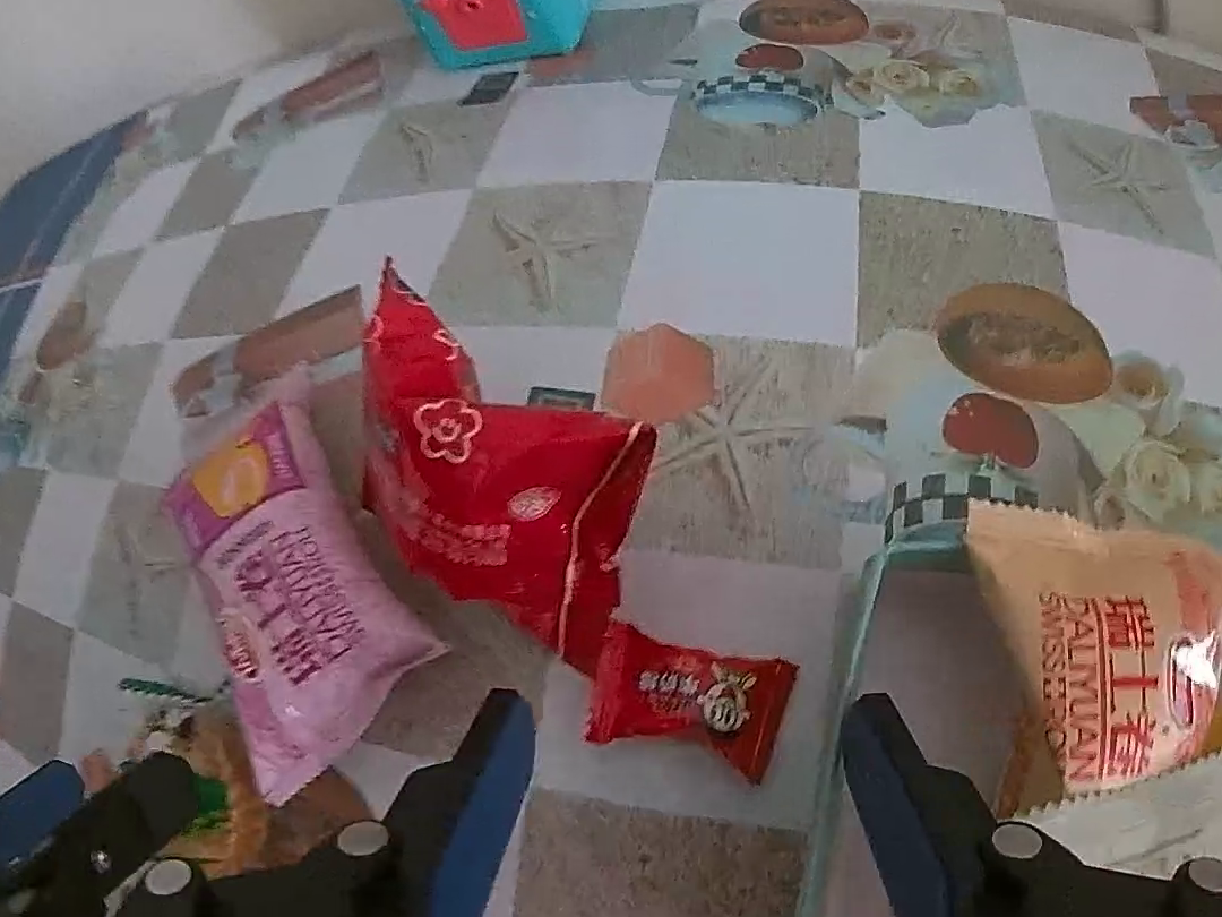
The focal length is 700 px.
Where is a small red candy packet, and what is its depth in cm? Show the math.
Pixel: (654, 685)
Edge pixels: (595, 678), (780, 724)
Apparent span = √((780 - 595)² + (724 - 678)²) = 191 px
Actual span ≈ 4.3 cm
Depth = focal length × actual span / apparent span = 700 × 4.3 / 191 = 15.8 cm
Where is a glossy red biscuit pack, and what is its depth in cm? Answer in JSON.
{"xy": [497, 502], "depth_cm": 12.5}
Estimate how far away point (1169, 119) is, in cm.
19.8
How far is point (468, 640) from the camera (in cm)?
17.1
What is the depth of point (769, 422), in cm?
17.8
